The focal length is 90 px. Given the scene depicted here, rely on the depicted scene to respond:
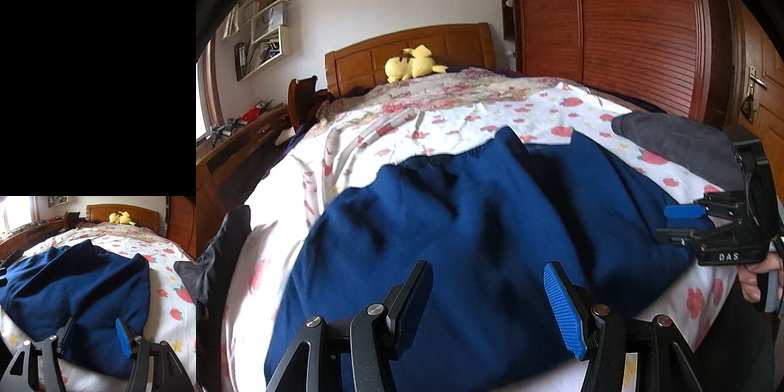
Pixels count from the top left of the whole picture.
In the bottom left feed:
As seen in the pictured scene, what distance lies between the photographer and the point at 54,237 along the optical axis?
73.5cm

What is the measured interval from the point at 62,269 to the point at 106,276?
104mm

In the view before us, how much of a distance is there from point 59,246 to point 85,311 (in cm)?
52.5

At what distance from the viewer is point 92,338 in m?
0.11

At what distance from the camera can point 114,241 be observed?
1.673ft

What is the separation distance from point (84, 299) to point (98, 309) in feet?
0.09

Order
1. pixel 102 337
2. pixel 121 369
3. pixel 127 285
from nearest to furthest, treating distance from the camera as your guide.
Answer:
pixel 121 369 < pixel 102 337 < pixel 127 285

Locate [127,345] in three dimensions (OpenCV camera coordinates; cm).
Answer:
(2.5, 4.4, 6.8)

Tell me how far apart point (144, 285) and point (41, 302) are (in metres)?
0.20

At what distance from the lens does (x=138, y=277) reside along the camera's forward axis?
0.19m

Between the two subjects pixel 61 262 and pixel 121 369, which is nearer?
pixel 121 369

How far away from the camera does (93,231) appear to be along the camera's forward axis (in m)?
0.82

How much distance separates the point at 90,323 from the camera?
124 millimetres

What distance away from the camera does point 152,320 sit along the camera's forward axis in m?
0.14

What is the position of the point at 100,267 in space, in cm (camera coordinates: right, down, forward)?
(0.6, -6.5, 22.5)

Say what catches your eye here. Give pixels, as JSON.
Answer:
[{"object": "desk", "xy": [22, 235]}]

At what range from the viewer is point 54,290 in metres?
0.16
